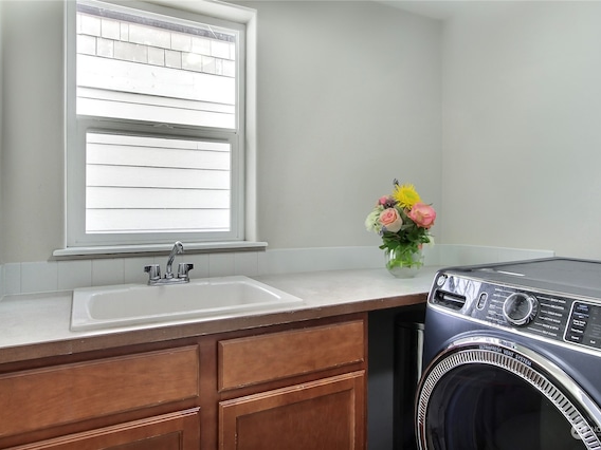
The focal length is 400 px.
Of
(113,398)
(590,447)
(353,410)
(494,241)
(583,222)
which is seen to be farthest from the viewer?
(494,241)

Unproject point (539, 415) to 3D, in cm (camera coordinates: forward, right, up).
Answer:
(101, 62, -50)

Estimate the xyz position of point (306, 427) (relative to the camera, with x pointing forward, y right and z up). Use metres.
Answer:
(1.29, 0.02, -0.66)

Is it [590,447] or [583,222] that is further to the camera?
[583,222]

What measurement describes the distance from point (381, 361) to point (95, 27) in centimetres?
205

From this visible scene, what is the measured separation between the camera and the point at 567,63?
176 cm

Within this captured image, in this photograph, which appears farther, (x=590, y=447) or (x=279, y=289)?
(x=279, y=289)

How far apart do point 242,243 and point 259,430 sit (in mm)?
881

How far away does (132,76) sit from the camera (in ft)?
5.89

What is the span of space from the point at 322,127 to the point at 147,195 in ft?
3.07

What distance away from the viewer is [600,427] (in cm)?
82

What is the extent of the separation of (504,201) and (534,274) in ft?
2.80

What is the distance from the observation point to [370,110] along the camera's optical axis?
7.28 ft

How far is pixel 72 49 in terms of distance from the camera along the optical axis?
1658 millimetres

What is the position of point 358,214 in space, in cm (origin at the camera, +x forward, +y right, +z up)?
(219, 32, 6)

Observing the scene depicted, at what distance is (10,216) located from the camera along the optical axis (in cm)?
151

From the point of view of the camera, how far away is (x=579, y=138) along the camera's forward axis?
1.71 m

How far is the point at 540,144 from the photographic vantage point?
1.87 meters

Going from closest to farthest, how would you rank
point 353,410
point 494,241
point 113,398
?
point 113,398, point 353,410, point 494,241

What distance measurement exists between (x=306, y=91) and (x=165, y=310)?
4.15 ft

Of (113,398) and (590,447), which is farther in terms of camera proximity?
(113,398)

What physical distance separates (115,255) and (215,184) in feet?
1.84

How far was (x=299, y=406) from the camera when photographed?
4.19 feet
